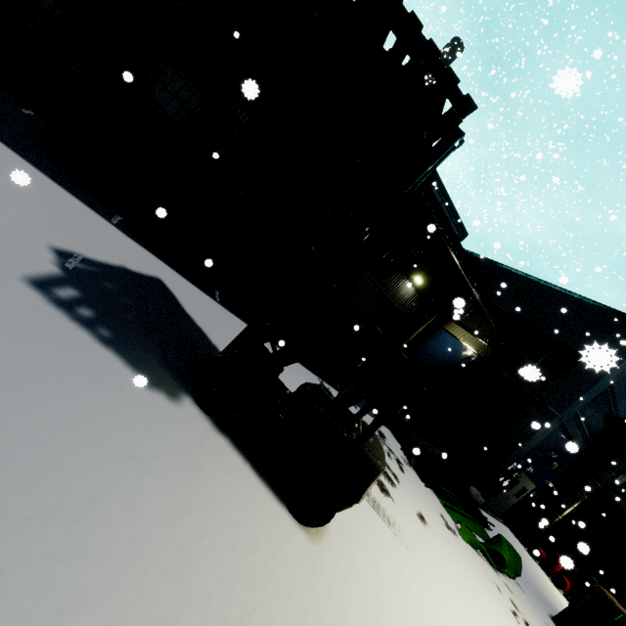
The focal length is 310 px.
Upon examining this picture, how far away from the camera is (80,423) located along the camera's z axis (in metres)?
2.48

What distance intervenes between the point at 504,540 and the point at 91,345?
41.3ft

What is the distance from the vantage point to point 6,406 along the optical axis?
2.15 metres

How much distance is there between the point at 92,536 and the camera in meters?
1.98

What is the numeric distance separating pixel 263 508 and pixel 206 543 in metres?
0.91

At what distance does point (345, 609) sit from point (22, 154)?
7.91m

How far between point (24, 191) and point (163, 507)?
4.72 meters

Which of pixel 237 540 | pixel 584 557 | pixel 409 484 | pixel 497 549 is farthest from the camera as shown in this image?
pixel 584 557

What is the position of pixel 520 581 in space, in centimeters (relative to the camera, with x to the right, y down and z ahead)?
(666, 860, 1003)

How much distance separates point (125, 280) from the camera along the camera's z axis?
4.72 m

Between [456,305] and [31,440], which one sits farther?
[456,305]

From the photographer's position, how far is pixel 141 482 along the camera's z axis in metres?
2.50

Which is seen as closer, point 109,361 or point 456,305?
point 109,361

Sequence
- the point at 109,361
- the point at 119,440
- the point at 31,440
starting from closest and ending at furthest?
the point at 31,440, the point at 119,440, the point at 109,361

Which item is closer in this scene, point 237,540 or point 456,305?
point 237,540

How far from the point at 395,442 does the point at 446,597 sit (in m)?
5.78

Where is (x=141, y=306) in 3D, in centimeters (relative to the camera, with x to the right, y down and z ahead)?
(-247, -9, 450)

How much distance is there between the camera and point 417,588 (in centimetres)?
464

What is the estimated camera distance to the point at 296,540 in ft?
11.2

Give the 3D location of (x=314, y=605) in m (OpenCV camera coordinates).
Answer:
(0.01, 2.74, 2.93)

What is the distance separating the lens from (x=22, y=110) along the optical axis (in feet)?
22.1

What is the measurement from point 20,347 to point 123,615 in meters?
2.10

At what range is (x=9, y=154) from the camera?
484cm
